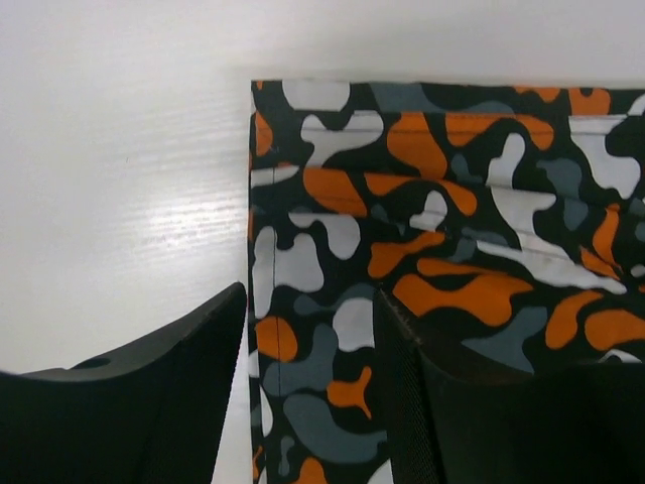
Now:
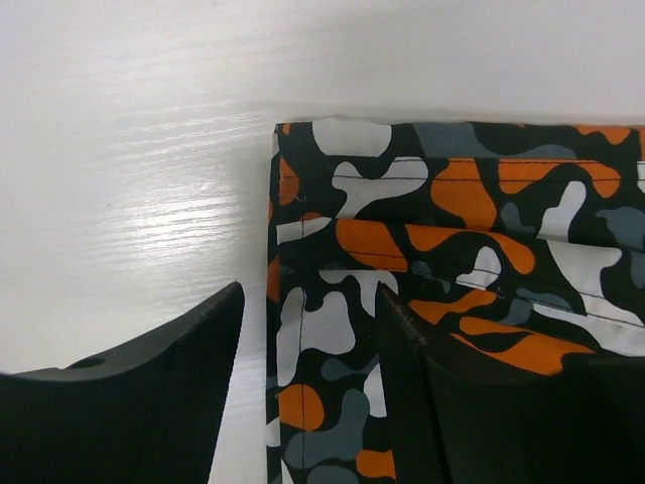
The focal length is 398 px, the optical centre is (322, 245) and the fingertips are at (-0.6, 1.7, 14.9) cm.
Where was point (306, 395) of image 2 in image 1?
[281, 328]
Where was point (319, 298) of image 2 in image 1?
[290, 238]
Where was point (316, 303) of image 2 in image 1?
[287, 242]
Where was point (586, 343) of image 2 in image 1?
[522, 276]
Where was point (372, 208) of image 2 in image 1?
[336, 158]
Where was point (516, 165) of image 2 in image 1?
[461, 119]
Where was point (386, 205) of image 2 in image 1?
[348, 155]
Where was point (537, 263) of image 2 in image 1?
[479, 205]
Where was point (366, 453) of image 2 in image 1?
[336, 384]
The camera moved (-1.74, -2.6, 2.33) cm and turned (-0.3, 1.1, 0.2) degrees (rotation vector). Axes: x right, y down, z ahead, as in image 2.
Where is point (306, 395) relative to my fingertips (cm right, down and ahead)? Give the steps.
Match in image 1: (281, 328)
Lens distortion: small
Corrected for the turn = (281, 328) rotated by (0.3, -1.1, -0.2) degrees = (274, 326)
Shift in y = 326 - 395 = -69 px
Pixels from centre = 326 - 245 = 81 px
Depth = (focal length * move down - pixels from centre * move ahead) / shift = (398 * (-2.6) - 81 * 2.33) / (-69) = (-1034.8 - 188.73) / (-69) = -1223.53 / (-69) = 17.7 cm
Right of the camera = (x - centre x) * depth / focal length = (306 - 322) * 17.7 / 398 = -0.7 cm
Down from the camera = (y - centre y) * depth / focal length = (395 - 245) * 17.7 / 398 = 6.7 cm
Offset = (right, down, depth) - fingertips = (-0.7, 6.7, 17.7) - (-0.6, 1.7, 14.9) = (-0.1, 5.0, 2.8) cm
Would closing now pinch that exact spot? no
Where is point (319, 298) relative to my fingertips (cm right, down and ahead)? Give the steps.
Match in image 1: (290, 238)
Lens distortion: small
Corrected for the turn = (290, 238) rotated by (0.3, -1.1, -0.2) degrees = (282, 236)
Shift in y = 236 - 298 = -62 px
Pixels from centre = 236 - 245 = -9 px
Depth = (focal length * move down - pixels from centre * move ahead) / shift = (398 * (-2.6) - (-9) * 2.33) / (-62) = (-1034.8 - (-20.97)) / (-62) = -1013.83 / (-62) = 16.4 cm
Right of the camera = (x - centre x) * depth / focal length = (319 - 322) * 16.4 / 398 = -0.1 cm
Down from the camera = (y - centre y) * depth / focal length = (298 - 245) * 16.4 / 398 = 2.2 cm
Offset = (right, down, depth) - fingertips = (-0.1, 2.2, 16.4) - (-0.6, 1.7, 14.9) = (0.5, 0.5, 1.5) cm
Would closing now pinch that exact spot? maybe
